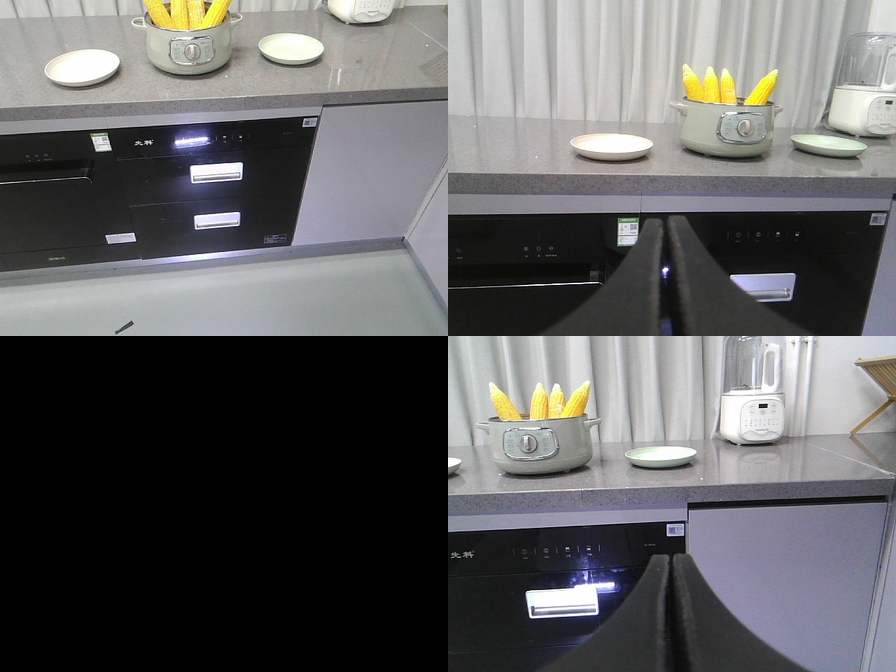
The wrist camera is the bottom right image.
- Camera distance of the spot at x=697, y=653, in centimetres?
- 6.4 centimetres
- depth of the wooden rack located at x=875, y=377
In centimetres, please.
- 123.5 centimetres
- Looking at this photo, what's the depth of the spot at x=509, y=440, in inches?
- 31.1 inches
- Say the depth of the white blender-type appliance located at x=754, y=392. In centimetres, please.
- 113.7 centimetres
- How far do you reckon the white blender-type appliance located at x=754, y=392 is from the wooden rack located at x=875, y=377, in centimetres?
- 46.6 centimetres
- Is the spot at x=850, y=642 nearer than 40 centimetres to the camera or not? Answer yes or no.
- no
